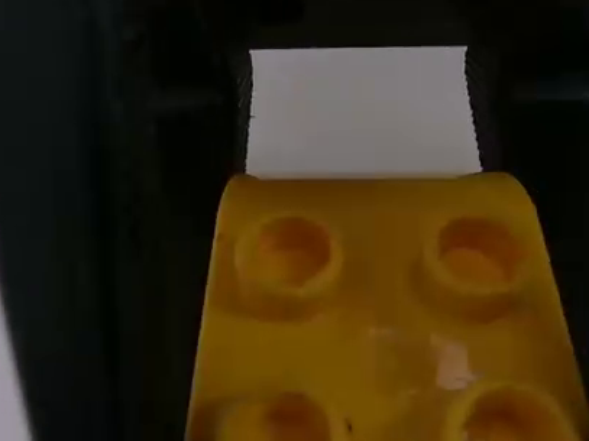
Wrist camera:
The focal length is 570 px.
[request] The yellow block @ 400,347 or the spot at pixel 501,152: which one is nearer the camera?
A) the yellow block @ 400,347
B) the spot at pixel 501,152
[reply] A) the yellow block @ 400,347
[request] Estimate how far from the lens the spot at pixel 15,407 is.
A) 1.2cm
B) 5.5cm
C) 11.6cm
D) 2.6cm
[reply] C) 11.6cm
[request] Which is further off, the spot at pixel 287,169 or the spot at pixel 175,360?
A) the spot at pixel 287,169
B) the spot at pixel 175,360
[reply] A) the spot at pixel 287,169
[request] Where along the depth axis is the spot at pixel 392,101, counting from the camera?
A) 111.0cm
B) 59.3cm
C) 17.0cm
D) 31.7cm
[reply] C) 17.0cm
[request] Distance of the yellow block @ 400,347 relative to the spot at pixel 15,407?
A) 4.9cm
B) 20.1cm
C) 40.9cm
D) 9.9cm
[reply] D) 9.9cm
[request] Which is the more distant of the spot at pixel 395,26 and the spot at pixel 271,84?
A) the spot at pixel 271,84
B) the spot at pixel 395,26
[reply] A) the spot at pixel 271,84
